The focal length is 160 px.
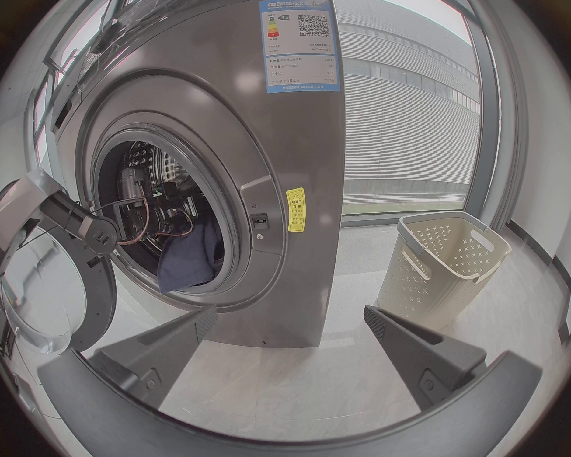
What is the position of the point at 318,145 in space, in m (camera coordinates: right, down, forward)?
(0.033, -0.082, 0.144)

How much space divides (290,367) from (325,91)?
615 mm

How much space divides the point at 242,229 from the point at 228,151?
3.89 inches

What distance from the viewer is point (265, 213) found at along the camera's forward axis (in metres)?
0.19

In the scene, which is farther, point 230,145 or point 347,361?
point 347,361

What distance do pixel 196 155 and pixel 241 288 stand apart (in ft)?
0.73

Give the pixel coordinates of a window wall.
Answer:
(406, 116)

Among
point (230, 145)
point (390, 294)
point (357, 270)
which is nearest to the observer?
point (230, 145)

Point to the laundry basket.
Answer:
(443, 263)

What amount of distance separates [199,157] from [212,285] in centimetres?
22.4

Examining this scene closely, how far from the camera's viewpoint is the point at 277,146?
0.15m

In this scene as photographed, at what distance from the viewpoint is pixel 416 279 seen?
31.4cm

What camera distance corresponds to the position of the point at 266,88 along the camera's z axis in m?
0.12

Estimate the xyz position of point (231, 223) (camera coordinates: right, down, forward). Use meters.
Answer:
(-0.069, -0.006, 0.199)

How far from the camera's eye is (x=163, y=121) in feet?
0.44

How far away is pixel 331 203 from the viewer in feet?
0.57

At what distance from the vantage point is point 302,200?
0.576 ft

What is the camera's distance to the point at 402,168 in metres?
0.87
